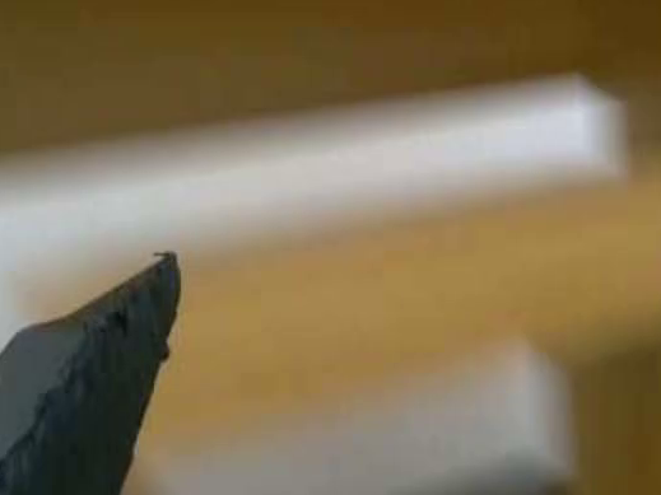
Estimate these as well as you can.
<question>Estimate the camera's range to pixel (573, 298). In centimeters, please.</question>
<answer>46.6 centimeters.</answer>
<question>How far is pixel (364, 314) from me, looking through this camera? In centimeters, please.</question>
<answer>43.0 centimeters.</answer>
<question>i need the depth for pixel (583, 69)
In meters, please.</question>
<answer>0.762 meters.</answer>
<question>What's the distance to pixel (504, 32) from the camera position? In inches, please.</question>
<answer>28.7 inches.</answer>
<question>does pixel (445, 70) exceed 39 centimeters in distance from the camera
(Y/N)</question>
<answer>Y.</answer>
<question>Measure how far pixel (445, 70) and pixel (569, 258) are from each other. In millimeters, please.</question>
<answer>305 millimeters.</answer>
